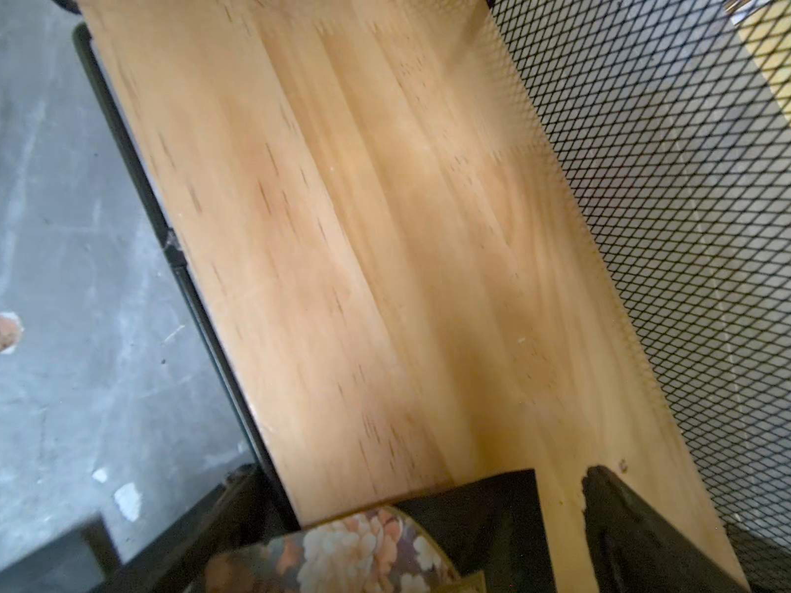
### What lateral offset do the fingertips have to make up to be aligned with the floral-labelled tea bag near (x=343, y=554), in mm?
My estimate is 17 millimeters to the left.

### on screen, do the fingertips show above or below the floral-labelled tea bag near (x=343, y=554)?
In the image, the fingertips are above the floral-labelled tea bag near (x=343, y=554).

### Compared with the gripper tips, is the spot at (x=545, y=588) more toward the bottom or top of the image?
The spot at (x=545, y=588) is nearer the bottom of the image than the gripper tips.

